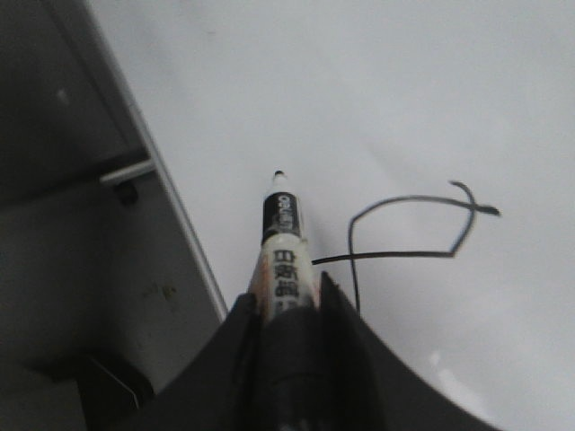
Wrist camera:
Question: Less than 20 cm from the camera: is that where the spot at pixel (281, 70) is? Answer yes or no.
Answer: No

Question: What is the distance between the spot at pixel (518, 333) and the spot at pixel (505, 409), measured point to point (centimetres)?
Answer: roughly 4.0 cm

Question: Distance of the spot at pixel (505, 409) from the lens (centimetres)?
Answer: That's 21.6 cm.

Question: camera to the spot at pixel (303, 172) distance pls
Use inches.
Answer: 12.0 in.

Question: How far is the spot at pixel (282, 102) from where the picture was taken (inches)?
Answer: Close to 12.4 in.

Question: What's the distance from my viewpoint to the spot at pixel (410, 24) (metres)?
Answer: The spot at pixel (410, 24) sits about 0.234 m away.

